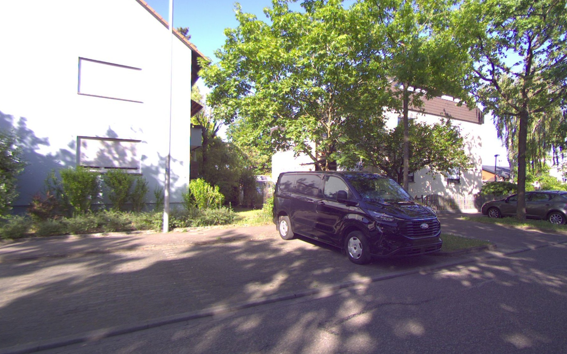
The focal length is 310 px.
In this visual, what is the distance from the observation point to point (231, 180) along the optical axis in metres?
19.5

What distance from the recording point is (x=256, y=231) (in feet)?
31.9

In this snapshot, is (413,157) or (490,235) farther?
(413,157)

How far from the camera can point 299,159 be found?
26.0 m

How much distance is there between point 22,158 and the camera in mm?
10554

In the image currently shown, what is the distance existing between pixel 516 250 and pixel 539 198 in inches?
310

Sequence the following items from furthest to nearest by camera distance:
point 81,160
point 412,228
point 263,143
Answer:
1. point 263,143
2. point 81,160
3. point 412,228

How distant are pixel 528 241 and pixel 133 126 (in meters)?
13.8

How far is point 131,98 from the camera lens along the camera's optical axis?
12275 mm

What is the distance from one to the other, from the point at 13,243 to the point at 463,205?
2025 centimetres

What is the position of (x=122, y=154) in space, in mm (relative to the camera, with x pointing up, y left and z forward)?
(824, 6208, 12117)

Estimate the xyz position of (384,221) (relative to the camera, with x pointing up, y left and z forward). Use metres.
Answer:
(-0.83, -1.93, 5.87)

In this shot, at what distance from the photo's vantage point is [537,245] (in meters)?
8.35

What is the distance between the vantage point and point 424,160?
1741cm

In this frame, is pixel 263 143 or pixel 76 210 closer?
pixel 76 210

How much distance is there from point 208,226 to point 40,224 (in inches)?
176

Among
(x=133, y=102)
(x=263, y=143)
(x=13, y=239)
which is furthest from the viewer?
(x=263, y=143)

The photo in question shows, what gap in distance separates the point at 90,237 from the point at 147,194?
383 cm

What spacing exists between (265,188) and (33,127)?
1294 centimetres

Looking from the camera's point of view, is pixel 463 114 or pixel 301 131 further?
pixel 463 114

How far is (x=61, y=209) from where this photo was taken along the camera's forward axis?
10.3 metres

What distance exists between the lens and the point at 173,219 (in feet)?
33.2

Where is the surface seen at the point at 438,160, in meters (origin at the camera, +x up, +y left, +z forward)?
(0.89, -8.96, 17.73)
